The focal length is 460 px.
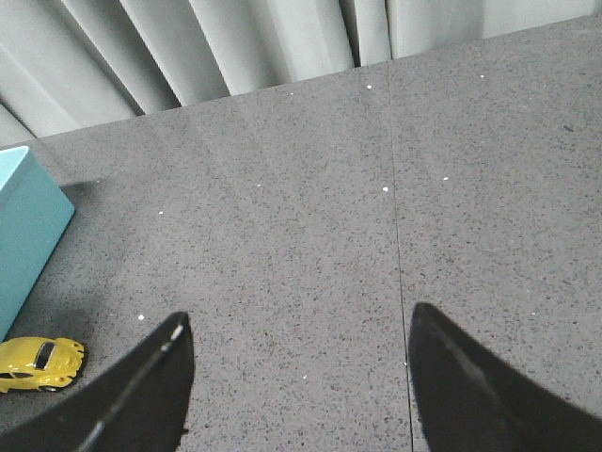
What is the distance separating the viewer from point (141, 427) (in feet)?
0.259

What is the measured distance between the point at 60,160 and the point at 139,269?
1.039 feet

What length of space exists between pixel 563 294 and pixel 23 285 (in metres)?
0.534

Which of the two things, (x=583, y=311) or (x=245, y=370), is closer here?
(x=583, y=311)

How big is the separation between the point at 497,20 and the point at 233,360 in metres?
0.527

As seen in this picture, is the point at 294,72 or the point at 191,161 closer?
the point at 191,161

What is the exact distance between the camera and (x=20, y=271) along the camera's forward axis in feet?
1.697

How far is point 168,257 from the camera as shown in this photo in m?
0.505

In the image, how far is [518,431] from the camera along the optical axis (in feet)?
0.208

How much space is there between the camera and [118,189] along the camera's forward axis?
2.028ft

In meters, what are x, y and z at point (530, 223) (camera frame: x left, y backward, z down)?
(-0.197, -0.397, 0.007)

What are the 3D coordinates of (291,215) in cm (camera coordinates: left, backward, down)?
(0.7, -49.0, 0.0)

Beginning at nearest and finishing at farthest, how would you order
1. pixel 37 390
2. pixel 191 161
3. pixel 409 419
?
pixel 409 419
pixel 37 390
pixel 191 161

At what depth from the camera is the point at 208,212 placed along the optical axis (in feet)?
1.754

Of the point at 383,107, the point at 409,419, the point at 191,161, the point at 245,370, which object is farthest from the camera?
the point at 191,161

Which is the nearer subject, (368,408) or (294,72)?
(368,408)

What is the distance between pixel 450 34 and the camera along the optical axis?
1.998 feet

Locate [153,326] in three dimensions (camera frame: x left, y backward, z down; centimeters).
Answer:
(13.9, -45.0, 10.7)

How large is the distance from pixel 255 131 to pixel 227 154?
0.050m

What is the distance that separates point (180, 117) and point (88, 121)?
0.562ft

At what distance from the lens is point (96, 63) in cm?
69.2

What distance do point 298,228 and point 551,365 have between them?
249 millimetres

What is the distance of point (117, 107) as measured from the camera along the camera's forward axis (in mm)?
734
